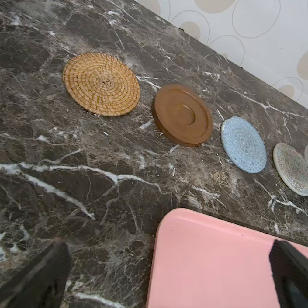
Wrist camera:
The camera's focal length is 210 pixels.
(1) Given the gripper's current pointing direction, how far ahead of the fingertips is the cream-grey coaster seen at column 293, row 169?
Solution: Around 0.273 m to go.
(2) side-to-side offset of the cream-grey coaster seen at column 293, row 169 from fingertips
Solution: 0.249 m to the right to line up with the cream-grey coaster seen at column 293, row 169.
